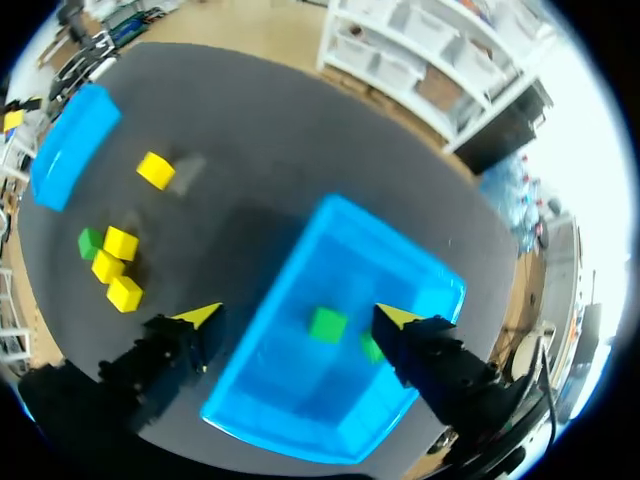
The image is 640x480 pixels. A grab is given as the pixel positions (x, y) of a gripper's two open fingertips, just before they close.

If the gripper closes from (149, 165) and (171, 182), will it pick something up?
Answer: Yes

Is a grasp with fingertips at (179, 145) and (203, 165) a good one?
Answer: No

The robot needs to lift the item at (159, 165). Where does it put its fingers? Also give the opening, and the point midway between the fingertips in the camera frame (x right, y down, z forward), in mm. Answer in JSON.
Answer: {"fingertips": [[144, 195], [175, 153]], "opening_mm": 67, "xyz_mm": [-188, -76, 213]}

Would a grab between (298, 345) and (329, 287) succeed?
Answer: Yes

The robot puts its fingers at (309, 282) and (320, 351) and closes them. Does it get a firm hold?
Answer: No

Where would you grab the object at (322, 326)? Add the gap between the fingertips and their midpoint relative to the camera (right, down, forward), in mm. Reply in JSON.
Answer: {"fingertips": [[299, 311], [345, 329]], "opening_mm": 52, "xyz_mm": [16, 87, 197]}

